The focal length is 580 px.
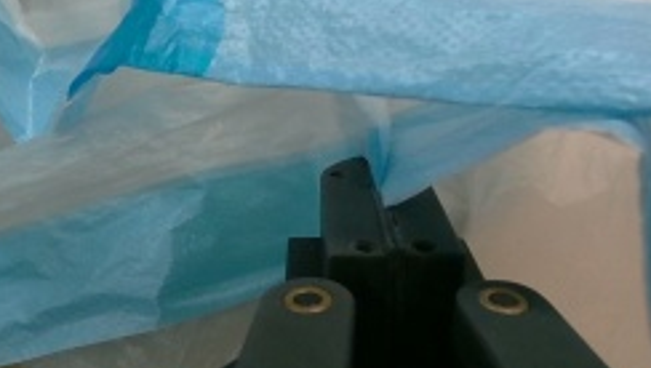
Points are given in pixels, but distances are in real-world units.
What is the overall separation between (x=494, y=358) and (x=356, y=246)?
0.087 ft

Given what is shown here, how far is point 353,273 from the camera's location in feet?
0.263

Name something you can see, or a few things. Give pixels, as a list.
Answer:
- blue hem [502,41]

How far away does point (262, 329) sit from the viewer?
0.219 ft

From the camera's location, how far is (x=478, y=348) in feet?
0.210

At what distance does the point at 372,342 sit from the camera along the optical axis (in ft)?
0.268

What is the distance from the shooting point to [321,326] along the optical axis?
67 mm

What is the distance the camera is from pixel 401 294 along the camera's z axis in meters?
0.081

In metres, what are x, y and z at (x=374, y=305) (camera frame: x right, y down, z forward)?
(0.007, 0.017, 0.081)

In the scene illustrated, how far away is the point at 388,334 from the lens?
0.082 metres

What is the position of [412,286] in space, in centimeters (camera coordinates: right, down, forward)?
(1.2, 1.4, 8.0)

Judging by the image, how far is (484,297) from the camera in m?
0.072
